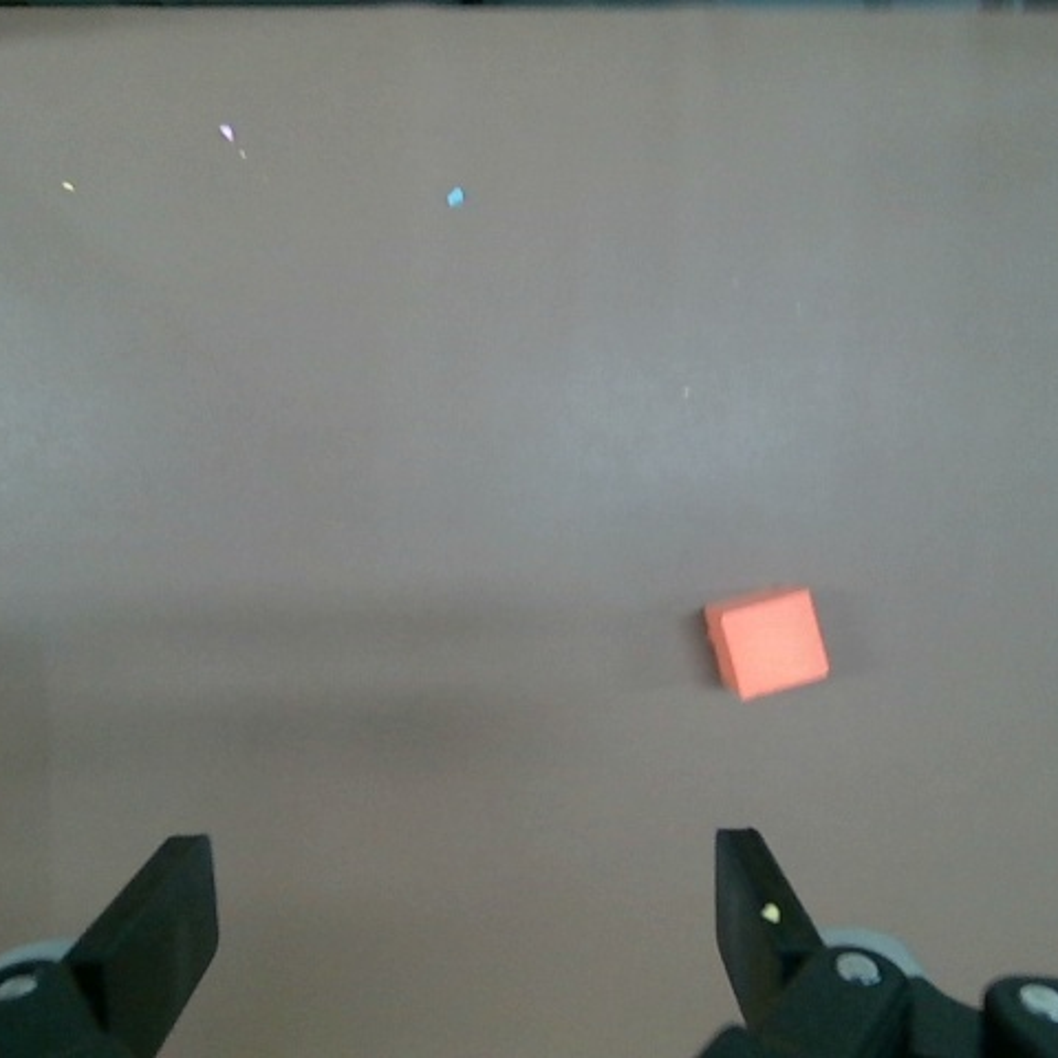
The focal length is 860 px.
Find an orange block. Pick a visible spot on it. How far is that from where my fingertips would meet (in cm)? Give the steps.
Where the fingertips would meet: pixel (467, 842), depth ≈ 16.4 cm
Orange block: pixel (765, 633), depth ≈ 57.8 cm
Forward = object depth − fingertip depth = 57.8 − 16.4 = 41.4 cm
Right of the fingertips ≈ 17.5 cm
Down from the fingertips ≈ 0.9 cm
Straight-line distance = √(forward² + right² + down²) = √(41.4² + 17.5² + 0.9²) = 45.0 cm
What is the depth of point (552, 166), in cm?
62.7
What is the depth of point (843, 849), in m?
0.643
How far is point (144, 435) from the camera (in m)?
0.639
